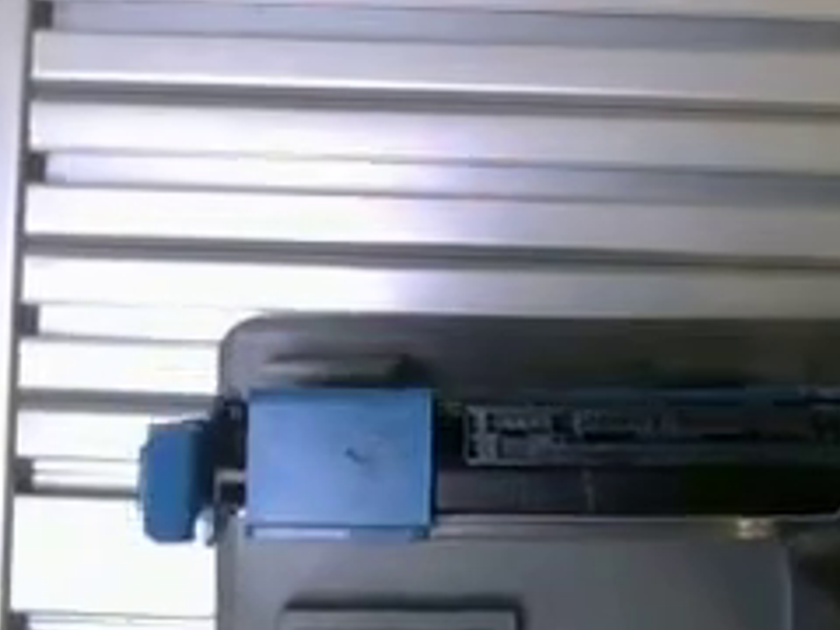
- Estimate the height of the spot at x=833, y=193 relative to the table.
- 0.0 centimetres
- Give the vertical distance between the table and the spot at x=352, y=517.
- 16.1 centimetres
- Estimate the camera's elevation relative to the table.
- 35.2 centimetres
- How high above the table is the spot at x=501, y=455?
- 15.6 centimetres
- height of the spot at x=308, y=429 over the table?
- 16.0 centimetres
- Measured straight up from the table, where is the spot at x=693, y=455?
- 15.5 centimetres
